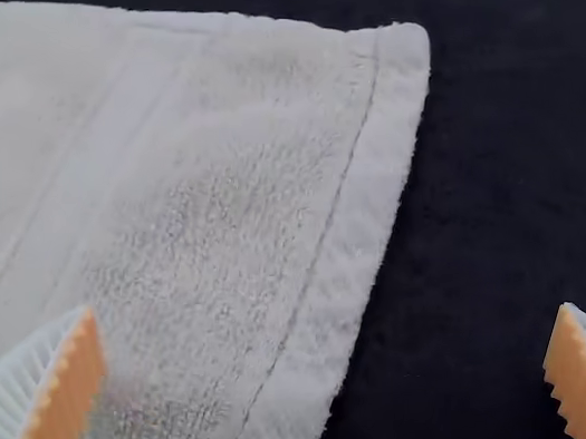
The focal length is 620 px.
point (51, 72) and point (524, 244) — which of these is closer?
point (524, 244)

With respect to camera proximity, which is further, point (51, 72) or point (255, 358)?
point (51, 72)

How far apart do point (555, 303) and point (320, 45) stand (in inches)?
3.86

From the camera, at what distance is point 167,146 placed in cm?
15.8

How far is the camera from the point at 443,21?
17.3cm

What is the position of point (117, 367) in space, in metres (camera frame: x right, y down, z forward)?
(-0.039, 0.032, 0.127)

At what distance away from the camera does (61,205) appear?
153mm

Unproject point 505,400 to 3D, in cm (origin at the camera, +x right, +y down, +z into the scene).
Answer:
(4.3, 3.7, 11.5)

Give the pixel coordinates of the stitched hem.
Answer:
(337, 197)

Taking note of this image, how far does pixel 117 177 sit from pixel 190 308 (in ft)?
0.144

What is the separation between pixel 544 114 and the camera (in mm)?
150

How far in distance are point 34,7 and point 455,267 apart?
0.187 m

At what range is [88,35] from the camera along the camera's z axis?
7.55 inches

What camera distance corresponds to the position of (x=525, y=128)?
14.9cm

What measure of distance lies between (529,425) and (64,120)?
0.149 m

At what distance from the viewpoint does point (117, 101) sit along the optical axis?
0.560ft

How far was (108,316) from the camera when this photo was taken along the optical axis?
0.437 ft
